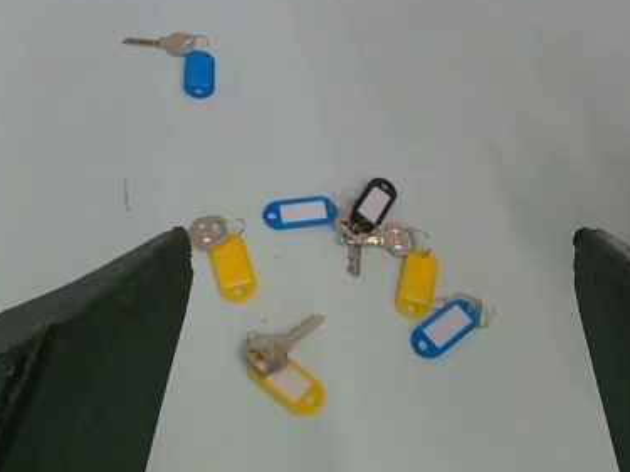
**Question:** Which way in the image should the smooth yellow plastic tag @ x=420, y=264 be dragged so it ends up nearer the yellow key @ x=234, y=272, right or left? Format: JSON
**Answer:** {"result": "left"}

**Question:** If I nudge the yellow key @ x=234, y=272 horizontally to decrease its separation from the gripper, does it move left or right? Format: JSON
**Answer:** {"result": "right"}

